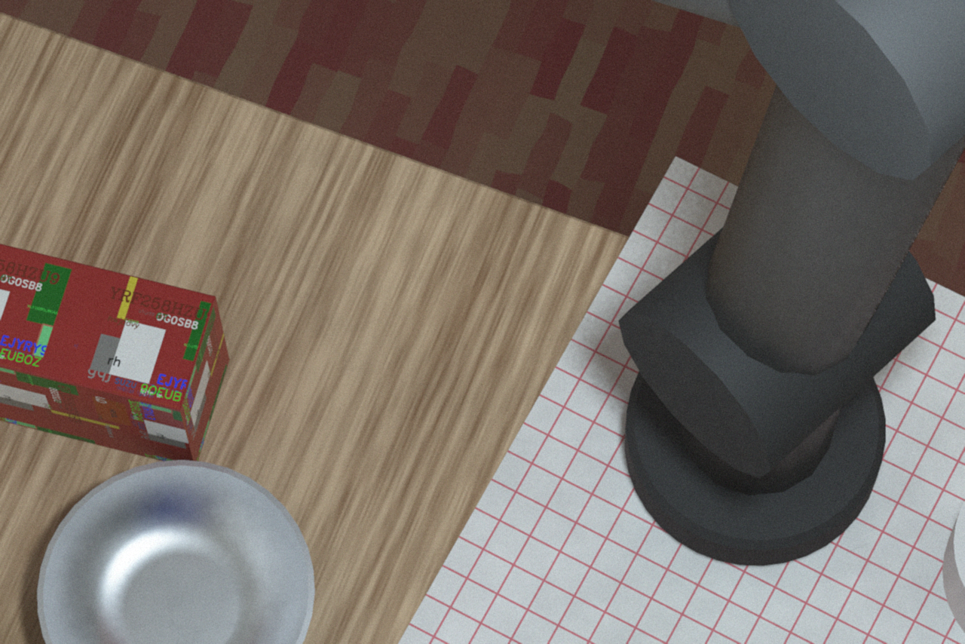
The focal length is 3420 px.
Hey, which is nearer the camera, point (236, 565) or point (744, 142)? That's point (236, 565).
What's the camera depth reading for point (137, 619)? (in meters) Depth: 1.74 m.
I wonder if point (126, 579) is further away from the camera than point (791, 302). Yep.
How far does point (46, 341) lie from the point of view of this shot? (in meters) Maybe 1.70 m.
